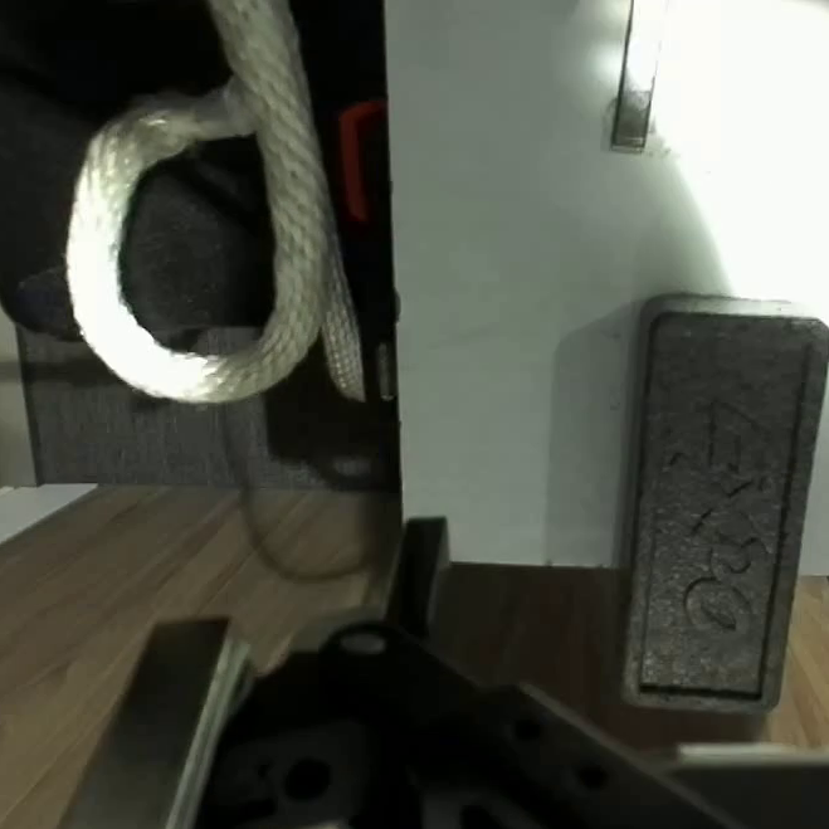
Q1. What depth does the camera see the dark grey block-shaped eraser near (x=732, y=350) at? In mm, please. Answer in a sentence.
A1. The estimated depth of the dark grey block-shaped eraser near (x=732, y=350) from the camera is 254 mm.

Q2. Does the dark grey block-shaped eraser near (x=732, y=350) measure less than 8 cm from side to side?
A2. Yep.

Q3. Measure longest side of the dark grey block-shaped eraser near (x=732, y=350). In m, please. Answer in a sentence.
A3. The length of the dark grey block-shaped eraser near (x=732, y=350) is about 0.128 m.

